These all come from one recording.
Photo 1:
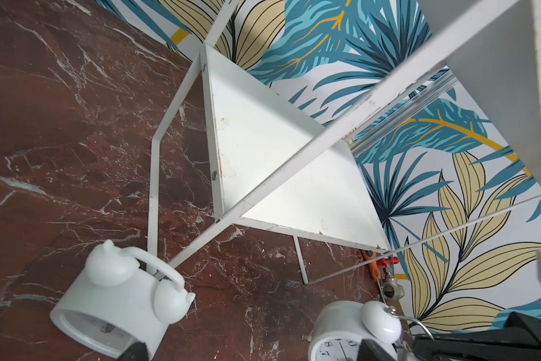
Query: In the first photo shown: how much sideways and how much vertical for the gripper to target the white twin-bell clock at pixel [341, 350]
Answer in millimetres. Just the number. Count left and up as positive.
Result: [-89, -136]
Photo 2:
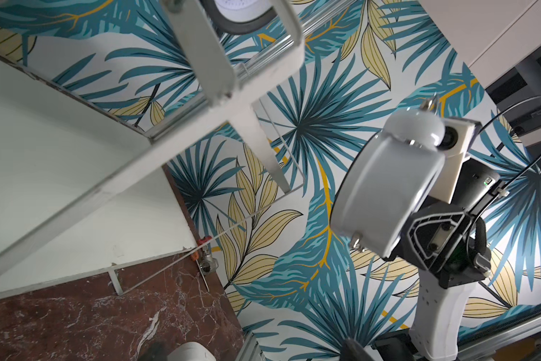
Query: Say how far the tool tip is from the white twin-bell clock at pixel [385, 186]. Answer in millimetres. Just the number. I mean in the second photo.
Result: 135
